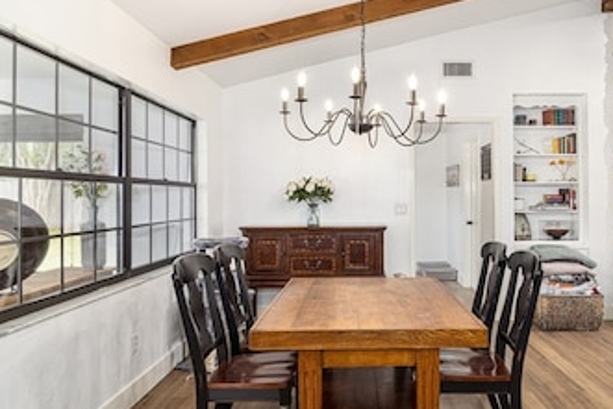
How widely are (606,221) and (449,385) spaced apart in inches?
155

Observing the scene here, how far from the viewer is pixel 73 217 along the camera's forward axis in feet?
10.1

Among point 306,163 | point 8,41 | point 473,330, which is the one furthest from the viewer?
point 306,163

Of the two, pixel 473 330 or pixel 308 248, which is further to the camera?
pixel 308 248

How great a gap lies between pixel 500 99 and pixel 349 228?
6.96 ft

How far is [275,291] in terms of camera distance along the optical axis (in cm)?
559

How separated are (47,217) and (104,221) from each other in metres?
0.58

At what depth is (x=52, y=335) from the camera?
2630mm

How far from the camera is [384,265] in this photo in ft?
17.6

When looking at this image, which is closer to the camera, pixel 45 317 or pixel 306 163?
pixel 45 317

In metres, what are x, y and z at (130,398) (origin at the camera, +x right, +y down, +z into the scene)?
(-1.03, 1.17, 3.42)

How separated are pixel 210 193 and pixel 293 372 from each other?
293 cm

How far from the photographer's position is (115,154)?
3.54 meters

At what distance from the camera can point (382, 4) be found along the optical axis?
418 centimetres

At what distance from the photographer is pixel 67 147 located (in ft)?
9.79

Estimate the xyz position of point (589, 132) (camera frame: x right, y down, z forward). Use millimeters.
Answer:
(2956, -750, 5400)

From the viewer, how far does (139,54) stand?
3632 millimetres

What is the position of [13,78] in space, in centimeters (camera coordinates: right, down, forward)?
(-126, -55, 256)

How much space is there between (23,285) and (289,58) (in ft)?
10.9

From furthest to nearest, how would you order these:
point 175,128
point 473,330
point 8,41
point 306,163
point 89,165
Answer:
point 306,163, point 175,128, point 89,165, point 8,41, point 473,330

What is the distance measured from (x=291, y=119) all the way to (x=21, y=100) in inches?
130

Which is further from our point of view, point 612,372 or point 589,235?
point 589,235

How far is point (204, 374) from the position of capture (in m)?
2.45
